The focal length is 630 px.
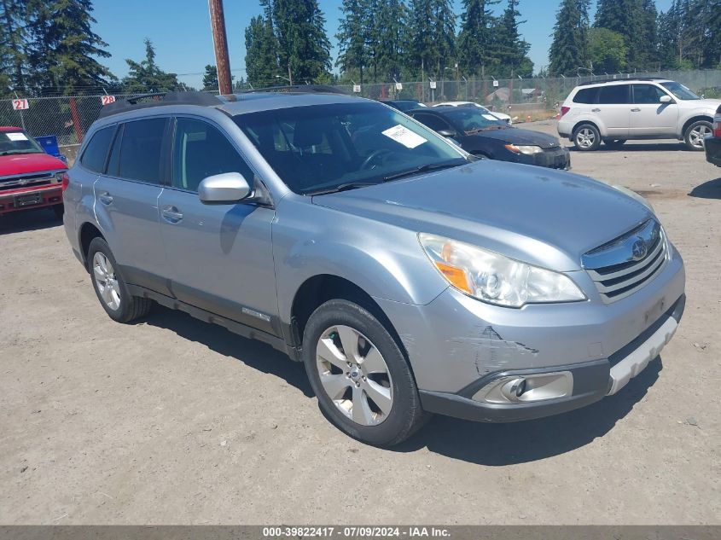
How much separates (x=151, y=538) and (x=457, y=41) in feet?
242

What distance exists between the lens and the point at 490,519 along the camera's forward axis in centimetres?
284

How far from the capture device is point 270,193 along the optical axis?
3.72 metres

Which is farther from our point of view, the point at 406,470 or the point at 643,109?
the point at 643,109

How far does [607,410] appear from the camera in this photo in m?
3.66

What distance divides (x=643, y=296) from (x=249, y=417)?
236 centimetres

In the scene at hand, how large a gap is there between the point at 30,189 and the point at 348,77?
6195 centimetres

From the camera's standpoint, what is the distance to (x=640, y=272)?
3266mm

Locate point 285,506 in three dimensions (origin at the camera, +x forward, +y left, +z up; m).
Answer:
(3.05, 0.36, -1.14)

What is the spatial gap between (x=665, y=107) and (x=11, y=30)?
42.1 m

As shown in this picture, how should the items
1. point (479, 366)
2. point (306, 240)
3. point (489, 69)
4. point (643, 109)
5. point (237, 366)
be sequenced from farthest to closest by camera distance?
point (489, 69)
point (643, 109)
point (237, 366)
point (306, 240)
point (479, 366)

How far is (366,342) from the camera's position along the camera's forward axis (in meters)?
3.30

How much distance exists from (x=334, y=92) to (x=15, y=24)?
4575 centimetres

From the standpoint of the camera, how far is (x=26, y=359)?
513 cm

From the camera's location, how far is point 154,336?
5.43 metres

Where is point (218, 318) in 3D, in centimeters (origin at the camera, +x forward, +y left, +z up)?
(436, 97, -33)

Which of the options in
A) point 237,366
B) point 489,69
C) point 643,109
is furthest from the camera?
point 489,69

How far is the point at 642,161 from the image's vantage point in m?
14.1

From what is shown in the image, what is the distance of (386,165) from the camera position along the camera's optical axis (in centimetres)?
416

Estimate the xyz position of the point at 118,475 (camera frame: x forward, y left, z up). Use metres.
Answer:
(3.41, 1.31, -1.11)

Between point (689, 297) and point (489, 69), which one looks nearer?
point (689, 297)

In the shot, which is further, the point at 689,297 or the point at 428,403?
the point at 689,297

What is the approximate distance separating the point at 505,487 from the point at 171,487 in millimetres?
1693
